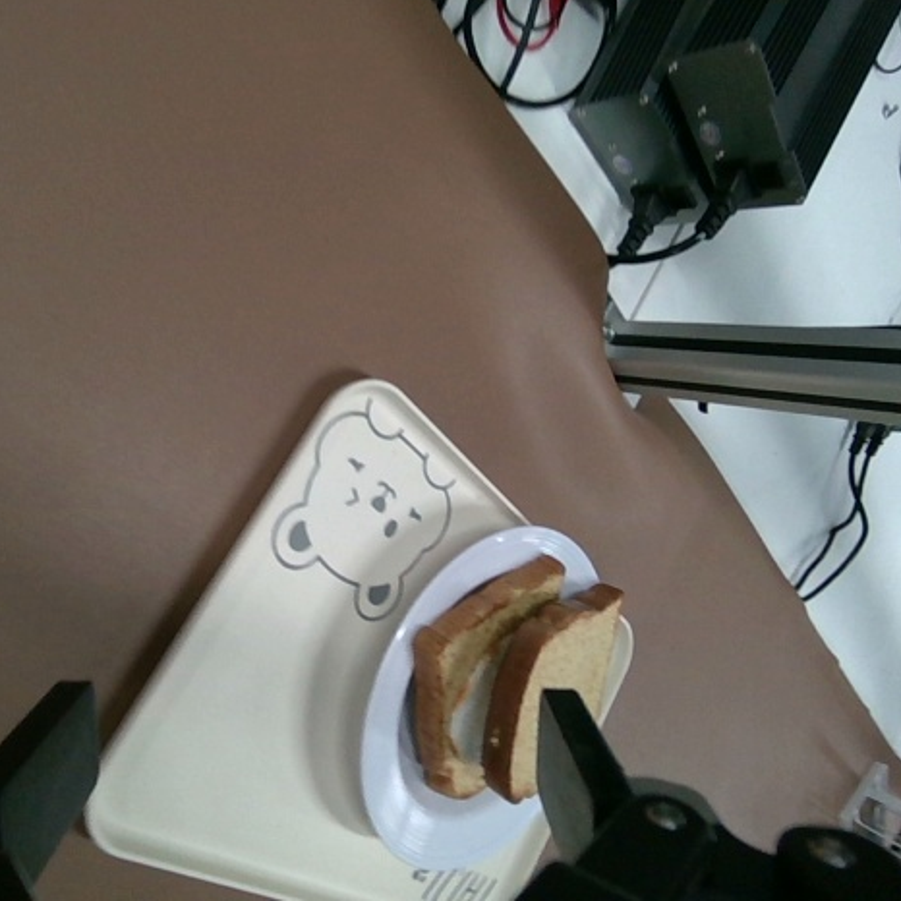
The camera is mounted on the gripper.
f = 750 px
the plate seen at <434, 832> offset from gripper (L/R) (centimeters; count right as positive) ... 5.2
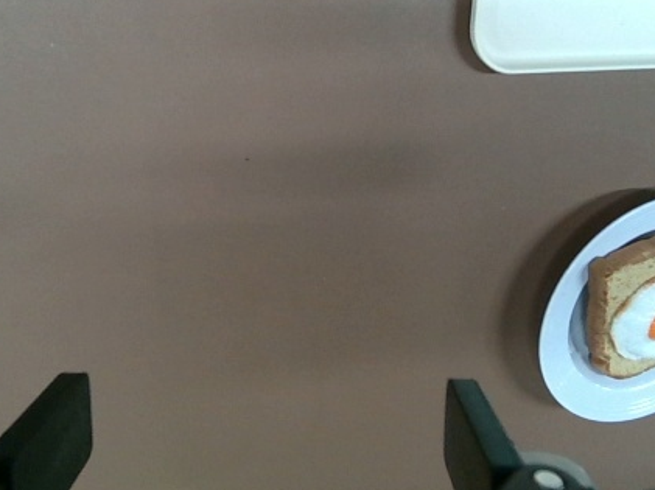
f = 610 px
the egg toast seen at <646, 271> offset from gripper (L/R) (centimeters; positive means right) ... 27.8
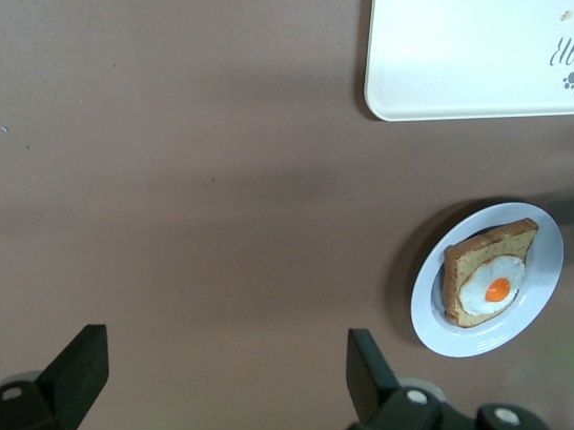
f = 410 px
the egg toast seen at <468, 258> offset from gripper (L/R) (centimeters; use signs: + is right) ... 25.6
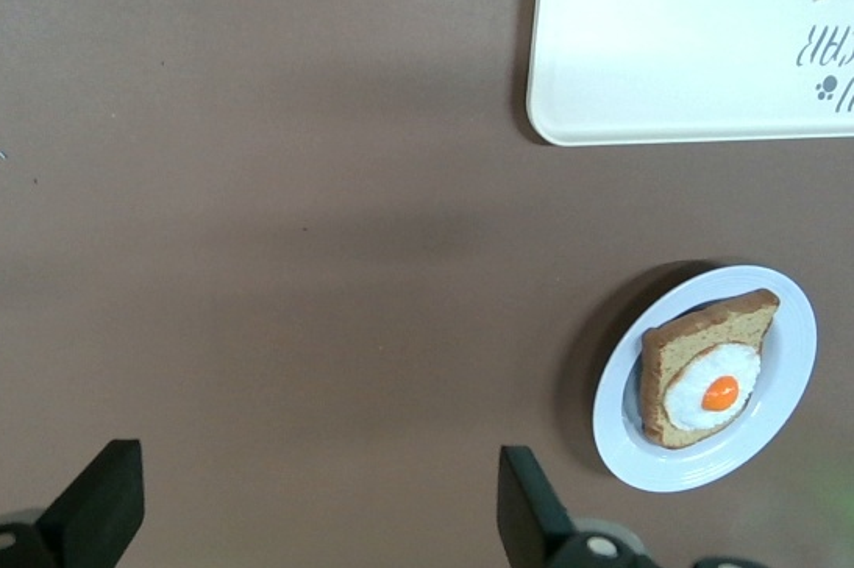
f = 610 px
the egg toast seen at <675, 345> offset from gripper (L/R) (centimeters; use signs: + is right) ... 25.6
